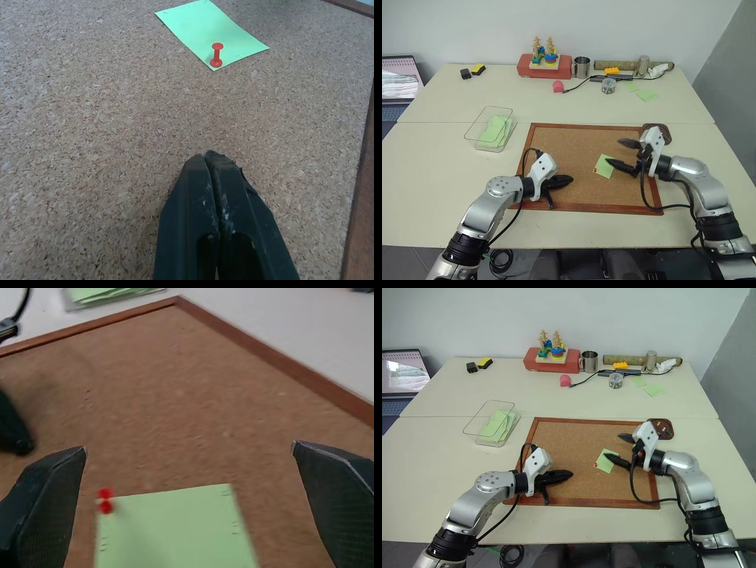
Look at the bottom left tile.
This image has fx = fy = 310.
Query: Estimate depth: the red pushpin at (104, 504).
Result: 155 millimetres
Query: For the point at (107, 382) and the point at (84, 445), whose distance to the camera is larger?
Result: the point at (107, 382)
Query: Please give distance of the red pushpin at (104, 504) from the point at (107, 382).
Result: 114 millimetres
